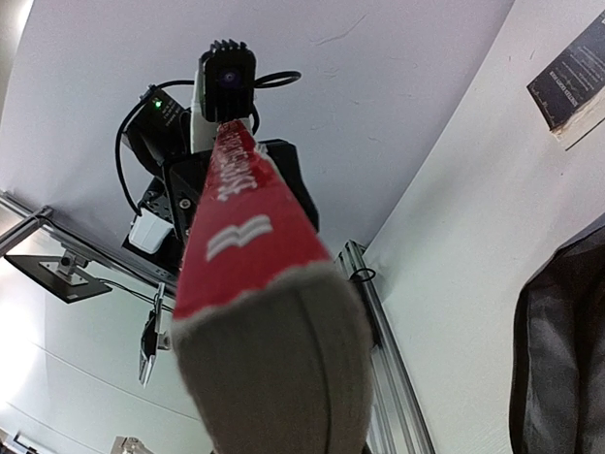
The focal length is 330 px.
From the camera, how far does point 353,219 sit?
2.403ft

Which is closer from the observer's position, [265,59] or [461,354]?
[461,354]

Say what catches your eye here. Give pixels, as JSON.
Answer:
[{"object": "dark book", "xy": [577, 78]}]

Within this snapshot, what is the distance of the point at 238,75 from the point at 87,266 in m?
0.827

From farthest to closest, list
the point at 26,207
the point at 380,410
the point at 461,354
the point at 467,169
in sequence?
1. the point at 26,207
2. the point at 467,169
3. the point at 380,410
4. the point at 461,354

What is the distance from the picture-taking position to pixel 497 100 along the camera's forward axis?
0.481 m

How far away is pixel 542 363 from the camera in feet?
0.651

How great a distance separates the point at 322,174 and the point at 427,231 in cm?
25.1

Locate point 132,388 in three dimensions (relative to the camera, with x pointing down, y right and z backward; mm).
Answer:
(836, -879, -1438)

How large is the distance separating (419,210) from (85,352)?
1609 millimetres

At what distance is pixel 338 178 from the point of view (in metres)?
0.693

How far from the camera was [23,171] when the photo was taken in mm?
631

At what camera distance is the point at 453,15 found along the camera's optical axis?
1.798ft

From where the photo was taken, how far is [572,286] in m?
0.206

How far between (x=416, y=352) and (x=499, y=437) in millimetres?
193

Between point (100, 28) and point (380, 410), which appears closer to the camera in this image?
point (380, 410)

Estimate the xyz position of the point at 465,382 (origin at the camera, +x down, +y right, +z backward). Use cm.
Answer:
(17.7, 18.8, -32.3)

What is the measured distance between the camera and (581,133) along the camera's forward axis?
0.942 ft
